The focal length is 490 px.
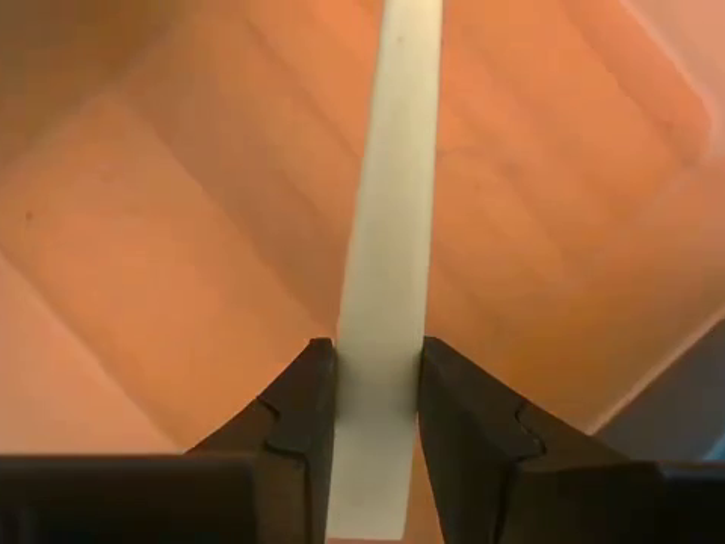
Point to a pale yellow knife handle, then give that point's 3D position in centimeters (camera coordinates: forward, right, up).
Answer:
[384, 227], at (9.7, 0.4, 0.9)

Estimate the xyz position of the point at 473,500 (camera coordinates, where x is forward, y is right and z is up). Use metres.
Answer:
(0.073, 0.016, -0.034)

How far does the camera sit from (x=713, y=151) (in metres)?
0.19

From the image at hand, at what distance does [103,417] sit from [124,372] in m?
0.02

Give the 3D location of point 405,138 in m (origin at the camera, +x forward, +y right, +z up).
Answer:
(0.097, 0.008, 0.026)

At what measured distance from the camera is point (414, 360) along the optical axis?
0.10 meters

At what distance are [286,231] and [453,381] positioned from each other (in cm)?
11.2

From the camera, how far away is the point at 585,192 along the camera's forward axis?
0.19 meters

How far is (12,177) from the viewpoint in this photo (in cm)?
17.1

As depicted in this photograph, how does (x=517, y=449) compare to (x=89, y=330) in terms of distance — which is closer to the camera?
(x=517, y=449)

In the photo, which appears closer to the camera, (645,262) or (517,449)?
(517,449)

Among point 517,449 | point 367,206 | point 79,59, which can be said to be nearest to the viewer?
point 517,449

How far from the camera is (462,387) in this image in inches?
3.15

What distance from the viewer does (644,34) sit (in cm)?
18.7

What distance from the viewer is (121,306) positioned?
0.18m

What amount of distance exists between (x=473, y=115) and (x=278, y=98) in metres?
0.07

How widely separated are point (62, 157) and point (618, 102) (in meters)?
0.21

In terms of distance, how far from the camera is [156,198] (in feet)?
0.58
